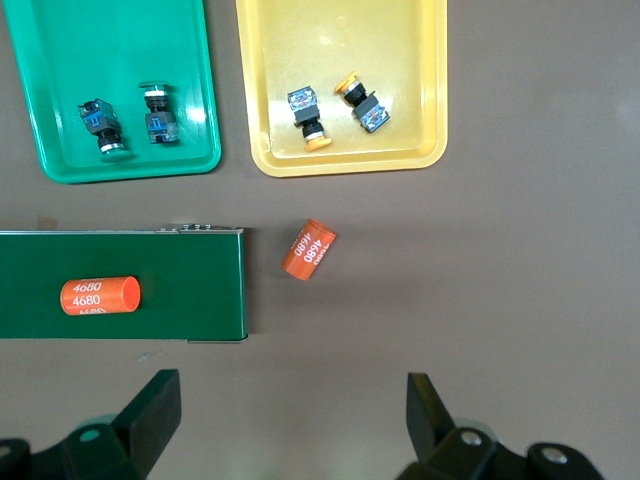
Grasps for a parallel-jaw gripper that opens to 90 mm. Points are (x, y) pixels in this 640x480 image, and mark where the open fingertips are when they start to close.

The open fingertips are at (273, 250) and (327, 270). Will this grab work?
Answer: Yes

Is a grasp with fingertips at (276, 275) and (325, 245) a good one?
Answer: No

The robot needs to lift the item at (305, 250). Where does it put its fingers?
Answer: [[289, 236], [327, 258]]

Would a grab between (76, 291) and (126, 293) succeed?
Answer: No

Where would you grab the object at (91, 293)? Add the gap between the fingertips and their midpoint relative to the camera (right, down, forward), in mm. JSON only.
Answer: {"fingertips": [[100, 270], [108, 315]], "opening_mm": 63, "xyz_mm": [-290, 69, 512]}

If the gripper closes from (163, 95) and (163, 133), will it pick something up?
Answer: No

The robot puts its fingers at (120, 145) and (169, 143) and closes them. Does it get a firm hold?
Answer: No

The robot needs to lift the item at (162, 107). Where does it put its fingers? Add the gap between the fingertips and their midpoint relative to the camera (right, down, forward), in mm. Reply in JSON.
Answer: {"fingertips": [[140, 118], [187, 114]], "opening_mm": 68, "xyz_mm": [-219, -173, 531]}

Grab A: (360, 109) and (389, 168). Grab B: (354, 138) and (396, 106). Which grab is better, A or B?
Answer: B

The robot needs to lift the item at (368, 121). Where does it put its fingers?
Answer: [[345, 116], [377, 90]]

